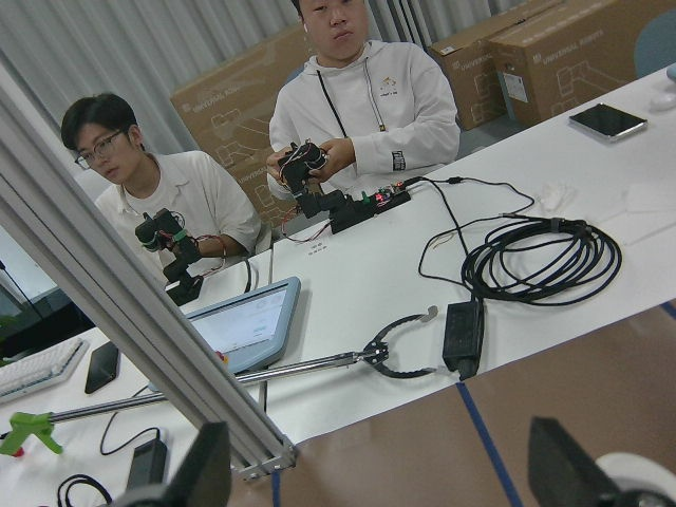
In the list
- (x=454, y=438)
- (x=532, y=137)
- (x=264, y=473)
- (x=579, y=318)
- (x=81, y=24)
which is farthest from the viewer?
(x=81, y=24)

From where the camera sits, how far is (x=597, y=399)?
1.583 ft

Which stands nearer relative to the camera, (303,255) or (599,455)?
(599,455)

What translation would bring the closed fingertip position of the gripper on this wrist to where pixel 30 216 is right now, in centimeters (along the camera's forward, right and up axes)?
(22.8, -25.7, 8.7)

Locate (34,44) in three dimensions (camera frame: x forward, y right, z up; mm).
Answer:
(2946, -1847, 1262)

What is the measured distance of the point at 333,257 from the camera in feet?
3.48

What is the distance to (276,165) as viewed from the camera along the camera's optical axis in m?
1.26

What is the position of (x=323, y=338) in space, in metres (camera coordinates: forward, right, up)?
(0.858, -0.029, -0.148)

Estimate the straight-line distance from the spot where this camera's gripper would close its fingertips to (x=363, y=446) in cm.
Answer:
42.6

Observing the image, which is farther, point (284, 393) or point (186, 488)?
point (284, 393)

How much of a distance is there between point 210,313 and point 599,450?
30.74 inches

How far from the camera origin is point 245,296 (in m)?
1.02

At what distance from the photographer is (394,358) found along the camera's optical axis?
748 mm

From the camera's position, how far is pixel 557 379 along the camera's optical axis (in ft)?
1.70

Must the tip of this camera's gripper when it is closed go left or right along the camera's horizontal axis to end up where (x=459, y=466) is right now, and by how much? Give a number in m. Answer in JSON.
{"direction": "right", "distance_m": 0.108}

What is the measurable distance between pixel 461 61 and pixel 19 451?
2.69m

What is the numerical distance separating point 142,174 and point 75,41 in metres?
2.06

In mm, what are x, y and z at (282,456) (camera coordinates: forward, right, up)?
(563, -66, -233)

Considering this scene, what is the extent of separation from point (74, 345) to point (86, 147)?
0.54m

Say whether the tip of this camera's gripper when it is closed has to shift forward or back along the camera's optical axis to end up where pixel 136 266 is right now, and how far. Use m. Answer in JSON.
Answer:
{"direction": "forward", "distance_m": 0.282}

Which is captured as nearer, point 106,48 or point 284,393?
point 284,393

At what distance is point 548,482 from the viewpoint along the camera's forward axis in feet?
0.43

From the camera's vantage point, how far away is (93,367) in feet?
3.63

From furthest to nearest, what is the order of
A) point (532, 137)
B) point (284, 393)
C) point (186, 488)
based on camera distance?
point (532, 137) > point (284, 393) > point (186, 488)

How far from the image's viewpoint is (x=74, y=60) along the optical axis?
118.27 inches

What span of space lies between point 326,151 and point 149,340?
88.3 centimetres

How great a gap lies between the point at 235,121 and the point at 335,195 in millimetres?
1851
